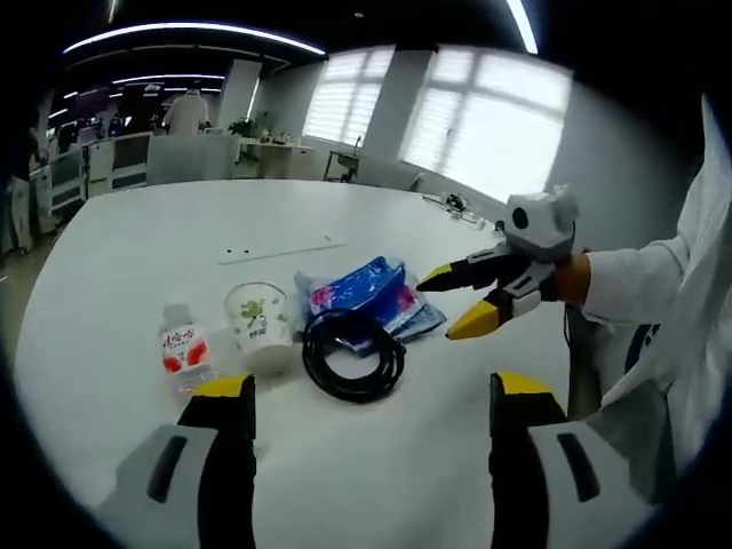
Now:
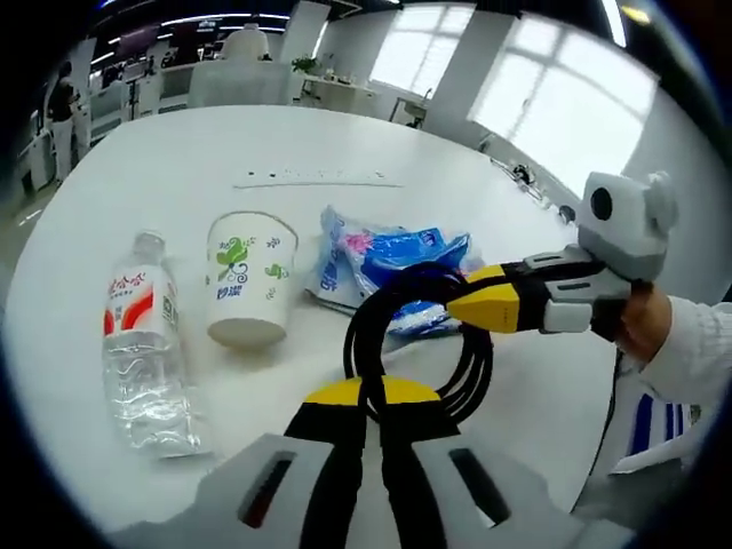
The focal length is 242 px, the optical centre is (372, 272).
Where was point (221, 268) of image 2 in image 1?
[247, 320]
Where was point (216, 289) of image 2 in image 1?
[248, 333]
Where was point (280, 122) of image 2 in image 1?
[236, 199]
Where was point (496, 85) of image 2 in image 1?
[421, 121]
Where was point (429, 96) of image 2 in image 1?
[359, 144]
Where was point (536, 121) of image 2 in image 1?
[462, 148]
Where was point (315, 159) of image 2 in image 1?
[274, 232]
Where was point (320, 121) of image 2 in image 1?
[269, 193]
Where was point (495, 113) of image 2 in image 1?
[423, 149]
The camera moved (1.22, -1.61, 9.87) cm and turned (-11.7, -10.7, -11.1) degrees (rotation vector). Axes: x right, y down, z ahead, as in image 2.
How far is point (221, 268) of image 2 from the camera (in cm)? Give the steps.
In image 1: (247, 320)
Lens distortion: too large to triangulate
Estimated depth ≈ 12.7 cm
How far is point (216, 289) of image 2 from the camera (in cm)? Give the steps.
In image 1: (248, 333)
Lens distortion: too large to triangulate
Estimated depth ≈ 12.1 cm
